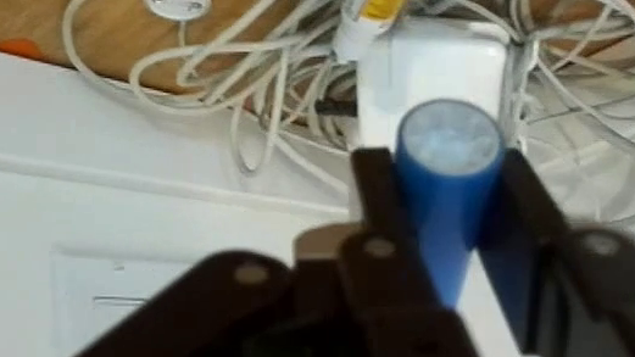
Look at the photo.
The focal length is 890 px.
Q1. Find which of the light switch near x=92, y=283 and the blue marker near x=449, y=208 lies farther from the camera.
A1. light switch

